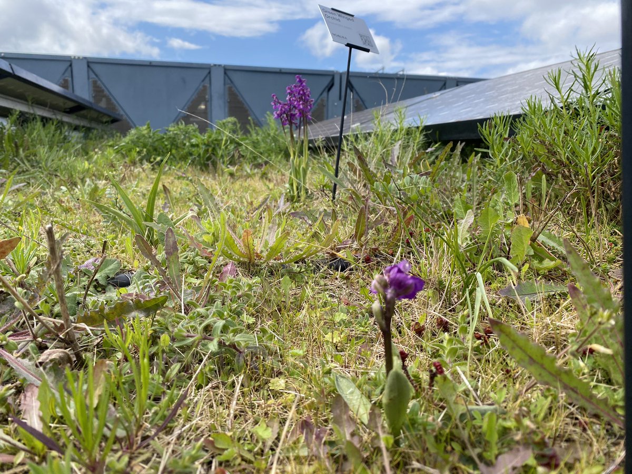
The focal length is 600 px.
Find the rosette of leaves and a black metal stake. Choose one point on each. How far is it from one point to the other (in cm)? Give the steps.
Rosette of leaves: at (273, 243), depth ≈ 61.0 cm
Black metal stake: at (341, 124), depth ≈ 84.4 cm
Difference in the image plane ≈ 18.4 cm
Depth difference = 84.4 - 61.0 = 23.4 cm
Straight-line distance = √(difference in the image plane² + depth difference²) = √(18.4² + 23.4²) = 29.8 cm
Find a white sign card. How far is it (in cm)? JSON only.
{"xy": [348, 29], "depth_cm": 84.0}
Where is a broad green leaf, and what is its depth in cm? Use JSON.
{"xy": [550, 371], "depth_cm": 40.5}
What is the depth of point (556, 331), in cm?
47.1
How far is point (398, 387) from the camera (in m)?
0.389
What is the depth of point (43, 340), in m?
0.468
